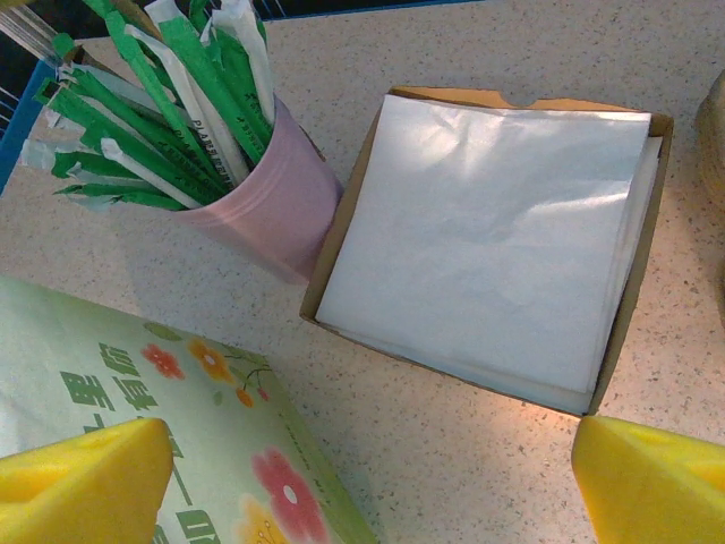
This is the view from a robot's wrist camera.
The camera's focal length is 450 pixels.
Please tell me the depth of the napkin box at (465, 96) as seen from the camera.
~35.8 cm
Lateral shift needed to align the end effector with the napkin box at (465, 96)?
Right: 7.9 cm
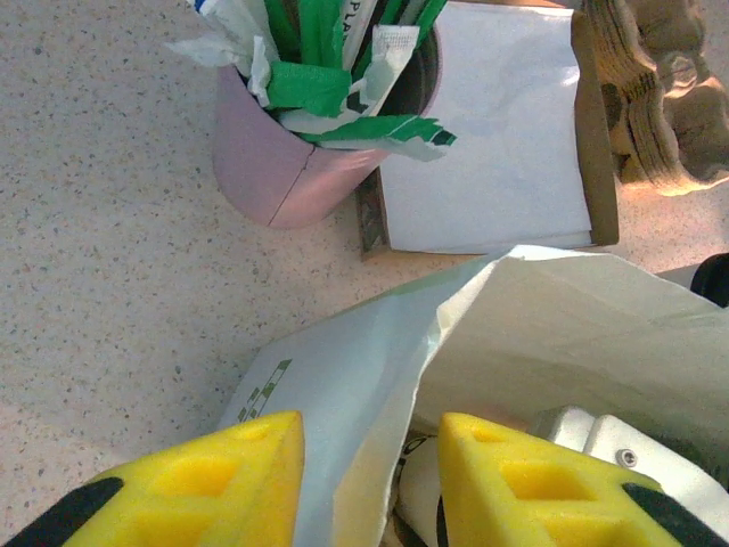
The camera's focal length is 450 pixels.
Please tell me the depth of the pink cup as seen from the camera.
~23.1 cm
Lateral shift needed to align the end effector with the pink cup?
Left: 4.5 cm
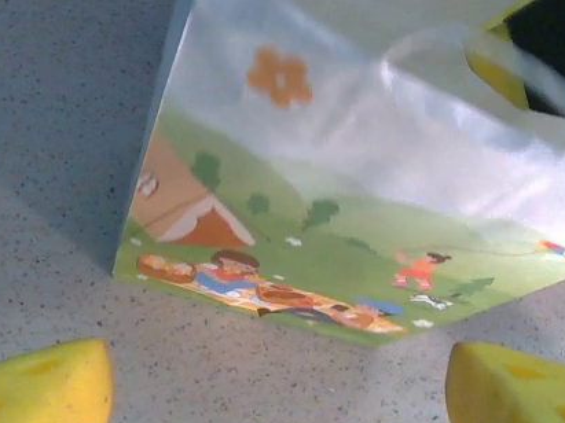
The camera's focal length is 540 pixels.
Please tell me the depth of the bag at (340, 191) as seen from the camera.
~23.8 cm
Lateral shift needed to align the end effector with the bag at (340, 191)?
Right: 2.7 cm
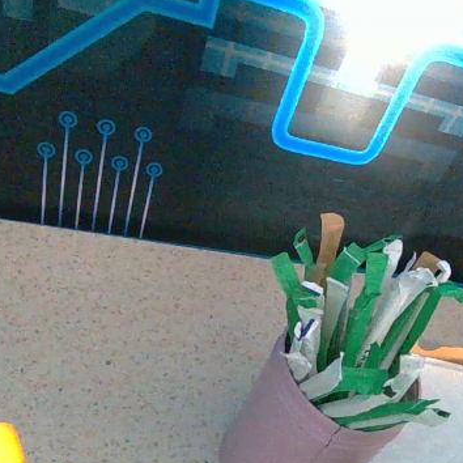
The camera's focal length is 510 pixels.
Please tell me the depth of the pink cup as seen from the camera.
~34.2 cm
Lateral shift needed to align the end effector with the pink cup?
Right: 1.0 cm
